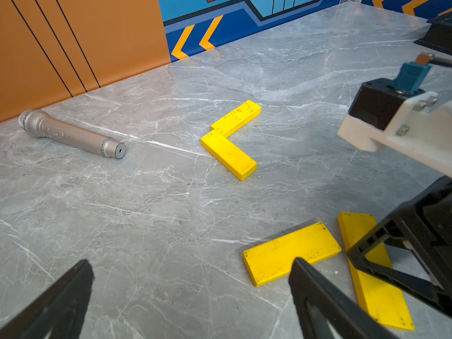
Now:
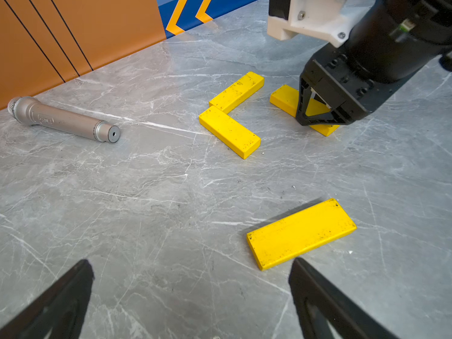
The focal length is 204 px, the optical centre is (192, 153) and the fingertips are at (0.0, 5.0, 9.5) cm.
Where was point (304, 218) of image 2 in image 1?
[295, 239]
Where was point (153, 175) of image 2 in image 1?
[156, 192]
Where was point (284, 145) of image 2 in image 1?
[278, 170]
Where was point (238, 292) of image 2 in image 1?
[234, 307]
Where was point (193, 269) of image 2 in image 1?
[192, 283]
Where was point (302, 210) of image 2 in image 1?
[294, 232]
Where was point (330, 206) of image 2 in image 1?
[318, 229]
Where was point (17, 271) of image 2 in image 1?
[21, 279]
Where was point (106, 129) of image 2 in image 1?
[113, 146]
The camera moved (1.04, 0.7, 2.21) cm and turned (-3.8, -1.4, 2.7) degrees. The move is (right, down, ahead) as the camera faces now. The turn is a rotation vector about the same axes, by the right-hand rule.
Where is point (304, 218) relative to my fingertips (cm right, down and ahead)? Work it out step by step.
Match in image 1: (295, 239)
Lens distortion: small
Corrected for the turn = (295, 239) rotated by (3.8, 1.4, -2.7) degrees = (302, 220)
Shift in x = 302 − 304 = -2 px, too small to triangulate
Depth ≈ 19.0 cm
Right of the camera ≈ 10.4 cm
Down from the camera ≈ 5.7 cm
Offset = (right, down, depth) − fingertips = (10.4, 5.7, 19.0) − (0.0, 5.0, 9.5) = (10.4, 0.7, 9.5) cm
Would closing now pinch that exact spot? no
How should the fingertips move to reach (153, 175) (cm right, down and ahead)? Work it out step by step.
Match in image 1: (156, 192)
Lens distortion: small
Corrected for the turn = (156, 192) rotated by (3.8, 1.4, -2.7) degrees = (163, 180)
Shift in x = 163 − 153 = 10 px
Pixels from centre = 163 − 192 = -29 px
Depth = (focal length × move right − pixels from centre × move ahead) / shift = (204 × 1.04 − (-29) × 2.21) / 10 = (212.16 − (-64.09)) / 10 = 276.25 / 10 = 27.6 cm
Right of the camera ≈ -5.3 cm
Down from the camera ≈ 2.8 cm
Offset = (right, down, depth) − fingertips = (-5.3, 2.8, 27.6) − (0.0, 5.0, 9.5) = (-5.3, -2.2, 18.1) cm
Would closing now pinch that exact spot? no
